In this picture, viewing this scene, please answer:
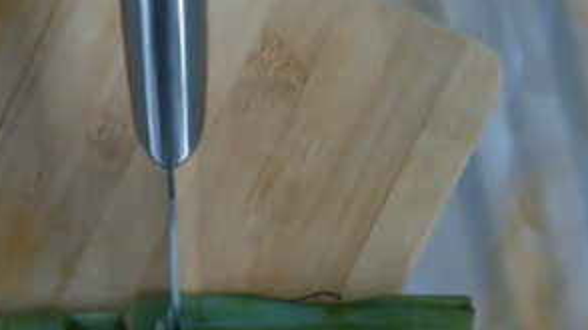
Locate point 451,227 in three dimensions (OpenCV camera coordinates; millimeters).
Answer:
(53, 21, 317)

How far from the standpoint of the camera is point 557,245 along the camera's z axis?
12.57 inches

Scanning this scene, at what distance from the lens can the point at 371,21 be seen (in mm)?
294

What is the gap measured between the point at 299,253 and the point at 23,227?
0.298 feet

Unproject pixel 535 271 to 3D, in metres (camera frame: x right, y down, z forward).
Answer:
(0.080, 0.035, 0.319)

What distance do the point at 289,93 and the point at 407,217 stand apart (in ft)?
0.18

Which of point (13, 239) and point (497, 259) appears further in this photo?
point (497, 259)

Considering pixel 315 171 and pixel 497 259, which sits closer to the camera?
pixel 315 171

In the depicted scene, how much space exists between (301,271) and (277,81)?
0.204 ft

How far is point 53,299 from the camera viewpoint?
0.962 feet

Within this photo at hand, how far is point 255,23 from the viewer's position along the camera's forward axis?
291mm

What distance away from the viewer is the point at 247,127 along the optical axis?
29.4 cm

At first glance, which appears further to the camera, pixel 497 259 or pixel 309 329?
pixel 497 259

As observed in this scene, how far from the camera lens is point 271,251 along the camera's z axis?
0.30 m

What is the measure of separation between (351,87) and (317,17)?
0.99 inches

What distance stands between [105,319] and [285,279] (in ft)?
0.20

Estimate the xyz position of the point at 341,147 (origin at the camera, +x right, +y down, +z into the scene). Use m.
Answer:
(0.015, -0.006, 0.297)

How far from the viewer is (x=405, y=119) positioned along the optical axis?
29.7 centimetres

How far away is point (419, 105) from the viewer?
297 millimetres

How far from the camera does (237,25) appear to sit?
0.954 feet

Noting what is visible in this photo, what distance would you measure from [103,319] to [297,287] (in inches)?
2.52
